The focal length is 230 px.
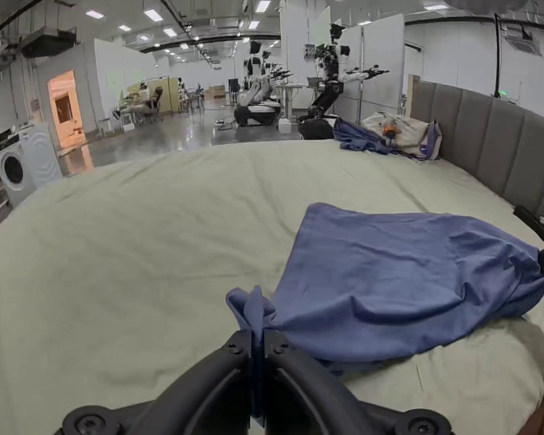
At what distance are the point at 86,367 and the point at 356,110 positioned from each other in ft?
13.208

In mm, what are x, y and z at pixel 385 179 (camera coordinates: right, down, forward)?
(340, -118, 646)

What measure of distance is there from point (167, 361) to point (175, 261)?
0.171m

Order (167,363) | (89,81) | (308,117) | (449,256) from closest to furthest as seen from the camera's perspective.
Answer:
(167,363)
(449,256)
(308,117)
(89,81)

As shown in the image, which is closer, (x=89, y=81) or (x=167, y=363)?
(x=167, y=363)

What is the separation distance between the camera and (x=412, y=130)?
0.881 meters

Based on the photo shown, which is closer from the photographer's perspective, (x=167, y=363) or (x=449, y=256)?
(x=167, y=363)

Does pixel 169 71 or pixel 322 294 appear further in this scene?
pixel 169 71

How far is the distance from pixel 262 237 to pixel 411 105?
3.792 feet

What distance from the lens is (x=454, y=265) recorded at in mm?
318

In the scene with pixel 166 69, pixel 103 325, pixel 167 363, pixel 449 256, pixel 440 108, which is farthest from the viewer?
pixel 166 69

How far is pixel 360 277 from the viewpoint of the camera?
0.315 meters

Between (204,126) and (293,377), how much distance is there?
4917 mm

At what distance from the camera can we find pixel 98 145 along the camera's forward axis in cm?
415.8

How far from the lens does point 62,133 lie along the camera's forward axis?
4.498 meters

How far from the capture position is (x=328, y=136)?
2.501 m

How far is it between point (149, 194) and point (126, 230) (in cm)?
17.6

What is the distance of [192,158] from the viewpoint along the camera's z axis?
832mm

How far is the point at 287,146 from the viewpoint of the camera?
0.924 metres

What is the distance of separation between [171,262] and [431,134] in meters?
1.102

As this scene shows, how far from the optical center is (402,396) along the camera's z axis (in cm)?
16.8

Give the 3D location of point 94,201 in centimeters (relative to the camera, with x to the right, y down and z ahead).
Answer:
(-52.4, -5.5, 55.6)

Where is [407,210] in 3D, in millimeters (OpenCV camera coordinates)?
(317, -20, 490)
